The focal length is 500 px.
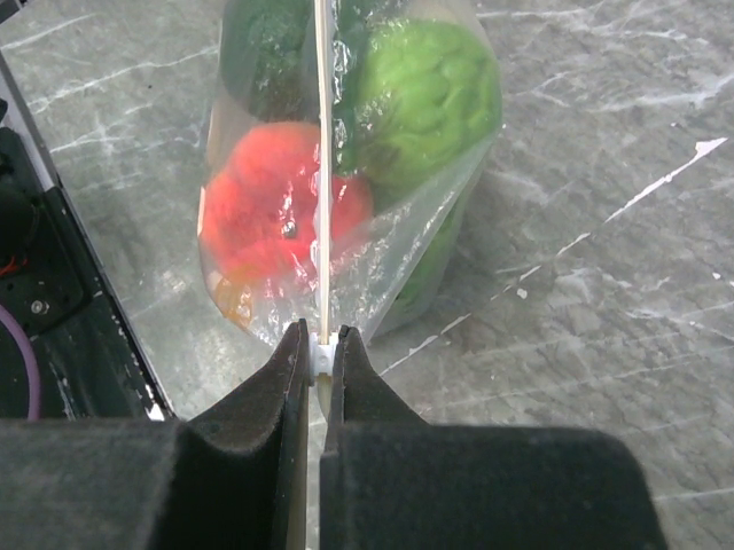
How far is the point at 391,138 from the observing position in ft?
0.599

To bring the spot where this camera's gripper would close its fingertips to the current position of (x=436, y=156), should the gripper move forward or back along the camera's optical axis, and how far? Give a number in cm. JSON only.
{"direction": "forward", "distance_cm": 3.7}

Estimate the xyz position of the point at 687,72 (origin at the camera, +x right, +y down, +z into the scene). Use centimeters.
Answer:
(23.0, -14.5, 36.3)

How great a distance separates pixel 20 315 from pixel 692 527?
0.491 m

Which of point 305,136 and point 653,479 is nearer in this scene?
point 305,136

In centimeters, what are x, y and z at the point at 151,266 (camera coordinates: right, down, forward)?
(-17.3, -0.7, 39.2)

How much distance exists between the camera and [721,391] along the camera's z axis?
0.312 m

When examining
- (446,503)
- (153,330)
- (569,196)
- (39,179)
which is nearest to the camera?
(446,503)

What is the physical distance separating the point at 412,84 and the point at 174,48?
35.0 centimetres

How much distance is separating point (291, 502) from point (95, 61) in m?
0.511

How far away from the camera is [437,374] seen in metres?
0.339

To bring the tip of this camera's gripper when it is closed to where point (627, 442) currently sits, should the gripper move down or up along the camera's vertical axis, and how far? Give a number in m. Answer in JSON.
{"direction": "down", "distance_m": 0.086}

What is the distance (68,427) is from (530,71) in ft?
1.354

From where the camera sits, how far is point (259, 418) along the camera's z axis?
0.258ft

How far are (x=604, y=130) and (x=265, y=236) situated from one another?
28.4cm

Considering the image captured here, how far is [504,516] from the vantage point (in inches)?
1.18

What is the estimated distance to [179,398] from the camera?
1.188 ft

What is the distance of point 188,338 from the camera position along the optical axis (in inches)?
14.66

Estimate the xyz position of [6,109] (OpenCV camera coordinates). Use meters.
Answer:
(-0.315, -0.144, 0.416)

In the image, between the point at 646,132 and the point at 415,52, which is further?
the point at 646,132

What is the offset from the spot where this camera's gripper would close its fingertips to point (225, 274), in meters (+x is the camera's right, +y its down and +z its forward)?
(-0.046, -0.018, 0.053)

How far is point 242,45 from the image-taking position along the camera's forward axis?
0.714 ft

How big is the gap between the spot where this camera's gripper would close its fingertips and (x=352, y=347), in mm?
28

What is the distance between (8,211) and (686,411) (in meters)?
0.498

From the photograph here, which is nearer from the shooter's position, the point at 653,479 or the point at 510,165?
the point at 653,479

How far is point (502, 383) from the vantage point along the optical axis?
1.088 ft

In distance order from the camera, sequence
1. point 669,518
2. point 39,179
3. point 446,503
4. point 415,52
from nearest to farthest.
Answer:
point 446,503
point 415,52
point 669,518
point 39,179
